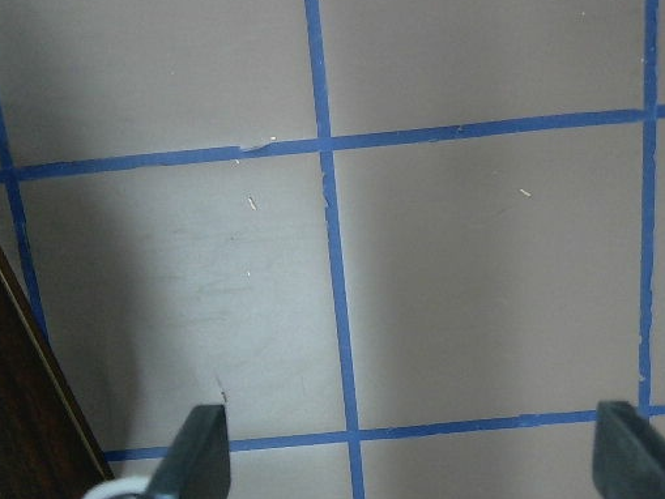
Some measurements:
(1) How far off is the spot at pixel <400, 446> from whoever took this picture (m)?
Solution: 0.499 m
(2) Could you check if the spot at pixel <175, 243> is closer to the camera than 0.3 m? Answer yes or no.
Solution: no
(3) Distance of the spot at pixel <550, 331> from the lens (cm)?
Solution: 47.2 cm
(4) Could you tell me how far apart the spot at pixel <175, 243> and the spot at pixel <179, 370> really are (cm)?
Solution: 10.4 cm
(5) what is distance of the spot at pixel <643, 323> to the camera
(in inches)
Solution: 18.4 in
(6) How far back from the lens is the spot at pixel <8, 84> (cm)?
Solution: 45.6 cm
